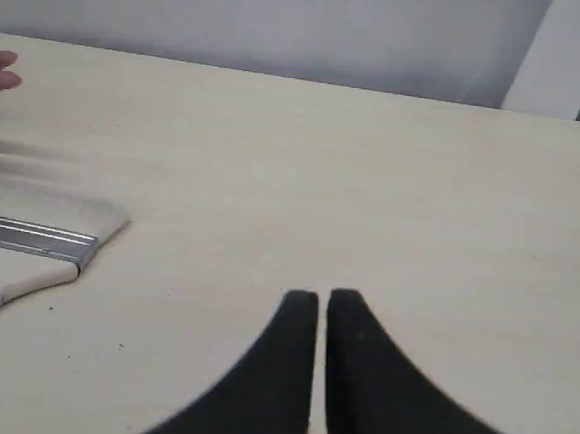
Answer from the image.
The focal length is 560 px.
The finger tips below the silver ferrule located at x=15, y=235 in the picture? Yes.
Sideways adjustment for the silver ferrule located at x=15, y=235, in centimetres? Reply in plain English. I'd say 19.7 cm to the left.
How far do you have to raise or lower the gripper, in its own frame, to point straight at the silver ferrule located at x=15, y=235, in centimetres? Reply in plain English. Go 8.1 cm down.
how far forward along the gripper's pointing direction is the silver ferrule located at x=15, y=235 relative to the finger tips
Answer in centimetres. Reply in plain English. Estimated 22.7 cm.
